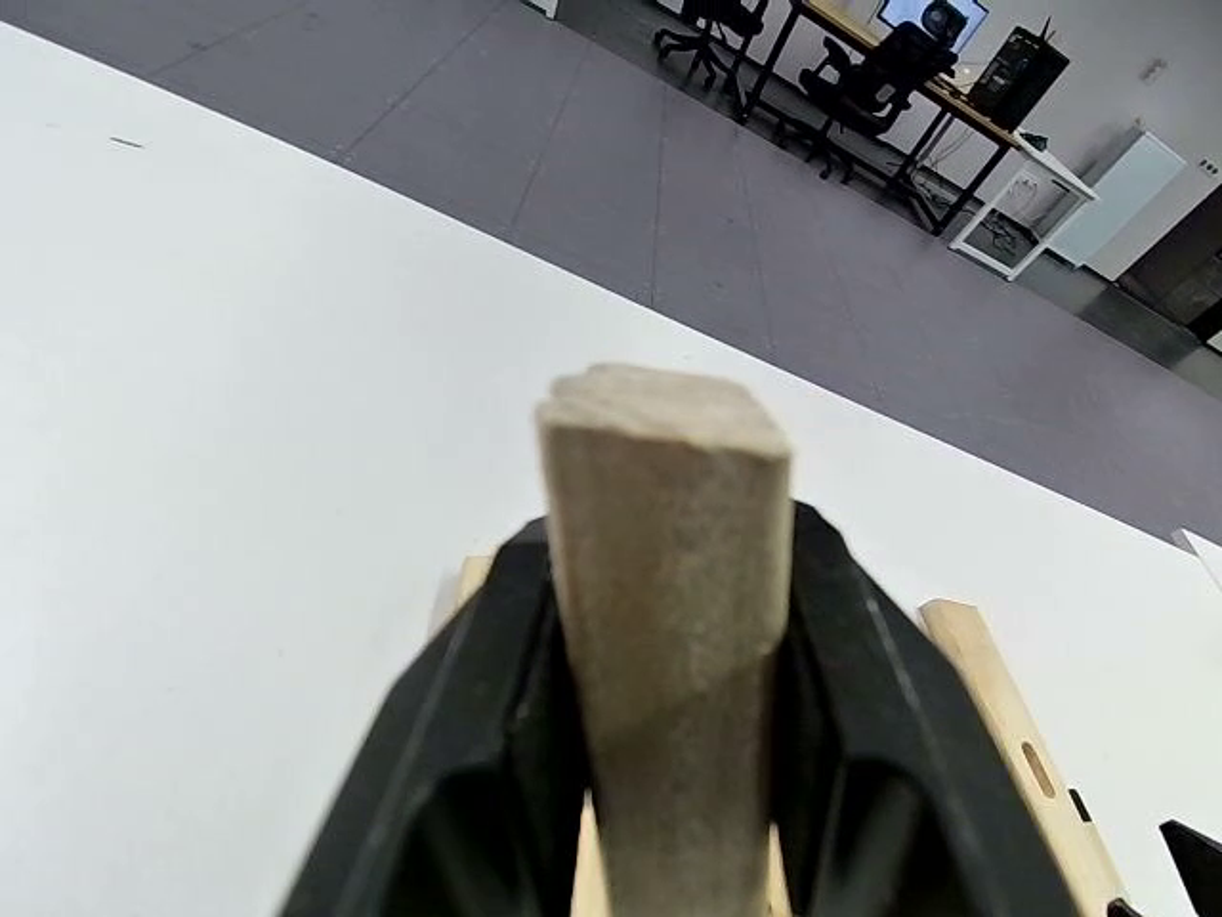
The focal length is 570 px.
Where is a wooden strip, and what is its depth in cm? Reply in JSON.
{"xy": [663, 463], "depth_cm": 5.4}
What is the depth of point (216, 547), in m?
0.25
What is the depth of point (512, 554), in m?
0.07
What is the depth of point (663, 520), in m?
0.06
